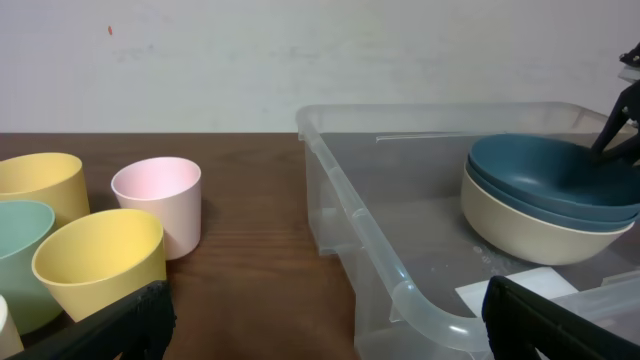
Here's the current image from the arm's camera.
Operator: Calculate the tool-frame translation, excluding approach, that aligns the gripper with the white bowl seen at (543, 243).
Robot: right: 21.6 cm, down: 12.0 cm
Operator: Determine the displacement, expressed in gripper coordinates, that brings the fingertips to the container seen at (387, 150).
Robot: right: 7.6 cm, down: 6.3 cm, forward: 28.6 cm
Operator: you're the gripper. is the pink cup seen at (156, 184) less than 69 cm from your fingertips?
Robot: yes
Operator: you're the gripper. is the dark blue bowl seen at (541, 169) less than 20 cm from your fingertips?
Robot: no
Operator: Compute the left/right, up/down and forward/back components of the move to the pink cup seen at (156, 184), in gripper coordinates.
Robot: left: 17.2 cm, down: 7.9 cm, forward: 22.9 cm
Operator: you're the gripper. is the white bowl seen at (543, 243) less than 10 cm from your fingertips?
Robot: no
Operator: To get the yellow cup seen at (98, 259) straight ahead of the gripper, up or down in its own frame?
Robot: down
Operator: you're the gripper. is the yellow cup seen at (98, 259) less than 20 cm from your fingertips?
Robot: no
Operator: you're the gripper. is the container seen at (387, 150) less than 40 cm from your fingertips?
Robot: yes
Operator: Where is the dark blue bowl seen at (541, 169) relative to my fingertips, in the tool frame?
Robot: right: 27.1 cm, down: 9.1 cm, forward: 29.4 cm
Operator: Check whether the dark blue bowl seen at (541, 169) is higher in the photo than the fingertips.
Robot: yes
